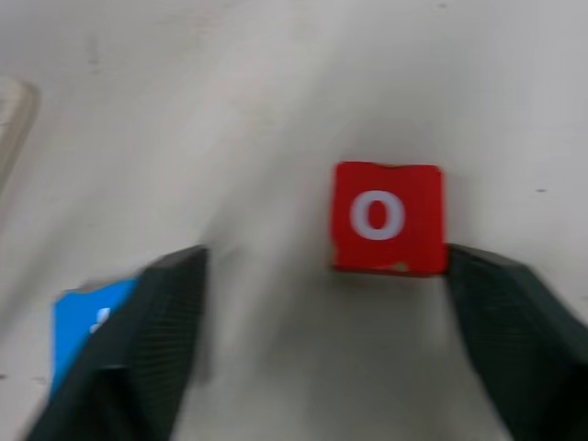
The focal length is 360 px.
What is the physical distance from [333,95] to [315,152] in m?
0.022

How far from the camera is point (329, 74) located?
0.122 metres

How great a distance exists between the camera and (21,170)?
0.409 ft

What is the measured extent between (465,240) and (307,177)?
0.049m

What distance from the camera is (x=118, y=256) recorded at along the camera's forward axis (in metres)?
0.113

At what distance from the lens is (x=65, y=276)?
11.3cm

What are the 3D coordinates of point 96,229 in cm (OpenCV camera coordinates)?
(-6.3, 0.3, 11.6)

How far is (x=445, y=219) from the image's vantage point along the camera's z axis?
10.5cm

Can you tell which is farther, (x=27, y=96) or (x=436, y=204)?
(x=27, y=96)

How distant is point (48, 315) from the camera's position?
0.360ft

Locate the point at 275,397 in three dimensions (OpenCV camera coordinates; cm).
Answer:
(-0.4, 4.7, 9.7)

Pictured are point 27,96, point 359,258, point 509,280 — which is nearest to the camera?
point 509,280

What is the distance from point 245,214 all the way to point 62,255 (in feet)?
0.198

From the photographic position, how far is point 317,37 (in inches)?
5.01

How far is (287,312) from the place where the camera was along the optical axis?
0.103m

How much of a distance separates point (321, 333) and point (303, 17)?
109mm

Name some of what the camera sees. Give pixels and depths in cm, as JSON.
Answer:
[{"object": "small flat red square tile", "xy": [386, 217], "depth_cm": 9.7}]

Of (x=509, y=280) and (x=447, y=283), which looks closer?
(x=509, y=280)
